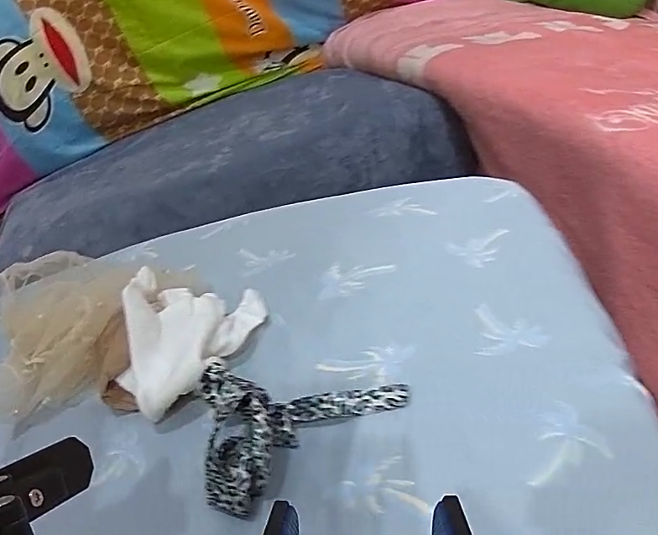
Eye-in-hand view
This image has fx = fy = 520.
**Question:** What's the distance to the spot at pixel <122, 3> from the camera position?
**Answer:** 785 millimeters

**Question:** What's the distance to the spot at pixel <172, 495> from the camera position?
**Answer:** 251 millimeters

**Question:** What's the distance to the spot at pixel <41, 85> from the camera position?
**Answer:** 793 millimeters

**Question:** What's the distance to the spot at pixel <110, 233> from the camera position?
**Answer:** 618 millimeters

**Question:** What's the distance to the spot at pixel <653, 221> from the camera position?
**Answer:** 377 millimeters

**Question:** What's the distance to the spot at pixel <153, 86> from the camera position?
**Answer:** 899 millimeters

